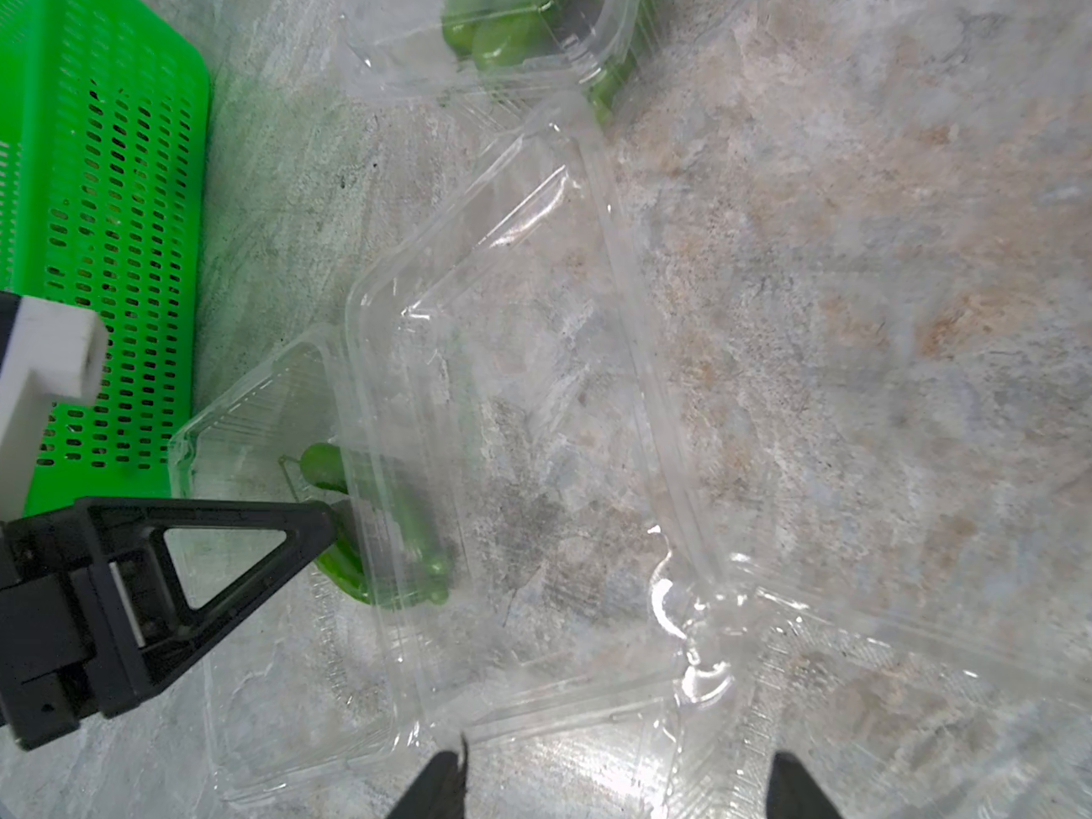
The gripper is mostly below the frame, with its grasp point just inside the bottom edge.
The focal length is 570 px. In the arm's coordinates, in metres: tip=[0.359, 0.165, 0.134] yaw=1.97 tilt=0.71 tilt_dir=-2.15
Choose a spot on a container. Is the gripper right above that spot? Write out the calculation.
Container: pixel (517, 27)
Going straight down, the gripper lands at: (774, 646)
Error right in the image ≈ -0.086 m
Error up in the image ≈ 0.222 m
Image right, in the arm's axes = (cos(yaw), sin(yaw)) = (cos(1.97), sin(1.97)) = (-0.389, 0.921)
Image up, in the arm's axes = (-sin(yaw), cos(yaw)) = (-0.921, -0.389)
Move = error right × image right + error up × image up = -0.086 × (-0.389, 0.921) + 0.222 × (-0.921, -0.389) = (-0.171, -0.166) m
New position = tip + move = (0.359, 0.165) + (-0.171, -0.166) = (0.188, -0.001) m
Distance to move = √((-0.171)² + (-0.166)²) = 0.238 m
Lined up (within 0.02 m)? 0.238 ≥ 0.02, so no
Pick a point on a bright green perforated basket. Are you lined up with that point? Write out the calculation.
Bright green perforated basket: pixel (40, 139)
Going straight down, the gripper lands at: (774, 646)
Error right in the image ≈ -0.343 m
Error up in the image ≈ 0.219 m
Image right, in the arm's axes = (cos(yaw), sin(yaw)) = (cos(1.97), sin(1.97)) = (-0.389, 0.921)
Image up, in the arm's axes = (-sin(yaw), cos(yaw)) = (-0.921, -0.389)
Move = error right × image right + error up × image up = -0.343 × (-0.389, 0.921) + 0.219 × (-0.921, -0.389) = (-0.068, -0.401) m
New position = tip + move = (0.359, 0.165) + (-0.068, -0.401) = (0.291, -0.236) m
Distance to move = √((-0.068)² + (-0.401)²) = 0.407 m
Lined up (within 0.02 m)? 0.407 ≥ 0.02, so no
